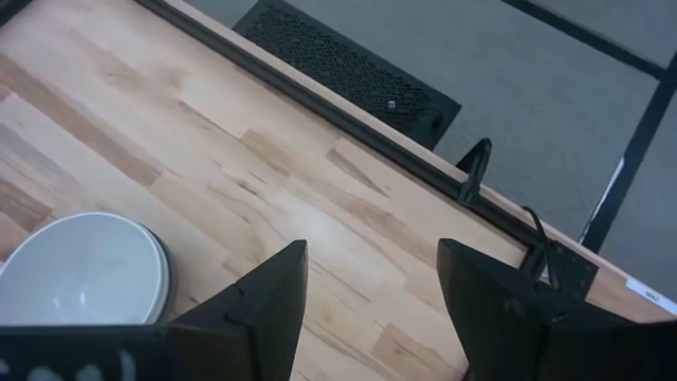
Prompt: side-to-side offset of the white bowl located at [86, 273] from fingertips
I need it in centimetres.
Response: left: 28.1 centimetres

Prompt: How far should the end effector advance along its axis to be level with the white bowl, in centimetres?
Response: approx. 21.2 centimetres

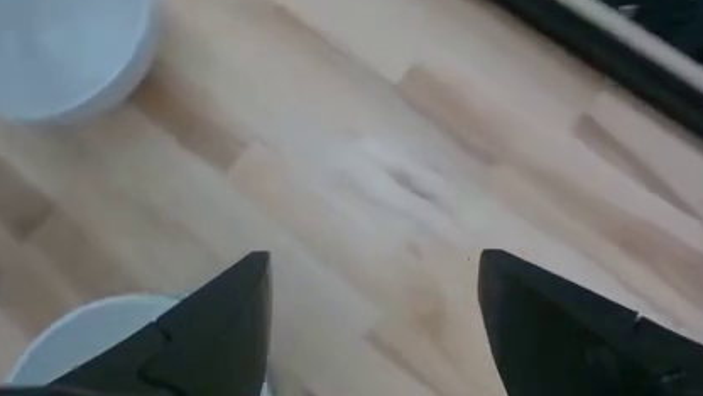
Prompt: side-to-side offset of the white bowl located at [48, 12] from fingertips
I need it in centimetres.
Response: left: 22.5 centimetres

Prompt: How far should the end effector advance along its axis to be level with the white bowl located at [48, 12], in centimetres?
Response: approx. 34.4 centimetres

